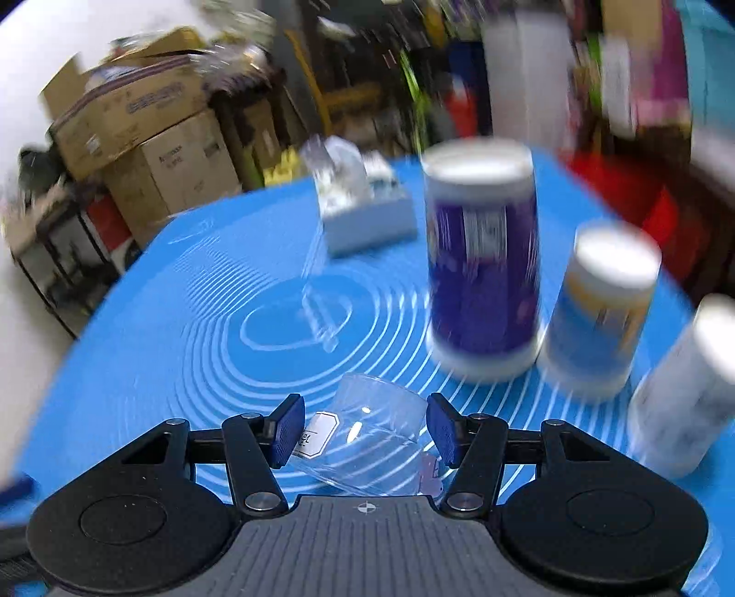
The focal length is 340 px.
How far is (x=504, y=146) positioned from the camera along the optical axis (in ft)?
0.492

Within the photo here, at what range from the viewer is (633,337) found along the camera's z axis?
14.8cm

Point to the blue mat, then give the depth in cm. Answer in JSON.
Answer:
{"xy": [206, 322], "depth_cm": 30.5}

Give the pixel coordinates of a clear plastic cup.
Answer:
[368, 432]

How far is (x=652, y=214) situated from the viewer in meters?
0.551

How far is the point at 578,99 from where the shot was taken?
80.0 centimetres

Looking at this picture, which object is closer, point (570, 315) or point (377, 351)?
point (570, 315)

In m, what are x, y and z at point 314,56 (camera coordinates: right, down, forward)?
(-0.386, -1.954, 1.941)

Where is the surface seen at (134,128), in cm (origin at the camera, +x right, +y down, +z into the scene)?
(-65.5, -54.6, 68.4)

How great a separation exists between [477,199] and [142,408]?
290 mm

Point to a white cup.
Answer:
(685, 391)

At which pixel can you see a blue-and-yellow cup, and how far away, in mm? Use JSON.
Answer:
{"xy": [597, 308], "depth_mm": 145}

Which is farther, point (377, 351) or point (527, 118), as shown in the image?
point (527, 118)

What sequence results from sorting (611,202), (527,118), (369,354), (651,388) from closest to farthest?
1. (651,388)
2. (369,354)
3. (611,202)
4. (527,118)

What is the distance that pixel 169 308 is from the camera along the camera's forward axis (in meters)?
0.338

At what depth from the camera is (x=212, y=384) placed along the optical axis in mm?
246

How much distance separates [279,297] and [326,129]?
71.64 inches

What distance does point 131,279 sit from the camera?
0.428m

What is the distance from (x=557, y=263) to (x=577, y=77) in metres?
1.038

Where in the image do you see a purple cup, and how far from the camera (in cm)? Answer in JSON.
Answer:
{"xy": [483, 257], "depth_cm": 15.5}

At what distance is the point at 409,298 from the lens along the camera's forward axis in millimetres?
270

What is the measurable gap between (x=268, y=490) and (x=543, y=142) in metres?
1.508
